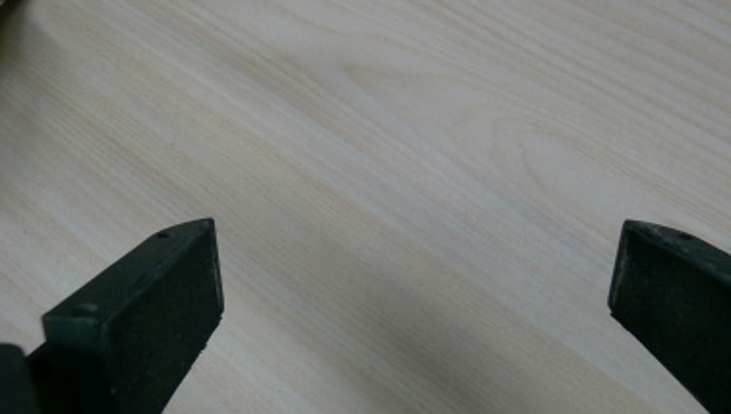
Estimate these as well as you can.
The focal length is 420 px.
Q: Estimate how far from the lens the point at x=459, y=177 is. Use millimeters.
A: Approx. 181 mm.
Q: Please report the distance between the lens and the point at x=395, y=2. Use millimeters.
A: Approx. 212 mm.
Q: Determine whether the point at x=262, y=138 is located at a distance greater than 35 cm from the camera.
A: No.
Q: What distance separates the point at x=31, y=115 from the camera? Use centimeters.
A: Approx. 20.0 cm.
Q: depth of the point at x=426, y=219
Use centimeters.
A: Approx. 17.5 cm.
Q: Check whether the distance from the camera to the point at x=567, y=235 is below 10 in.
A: Yes.
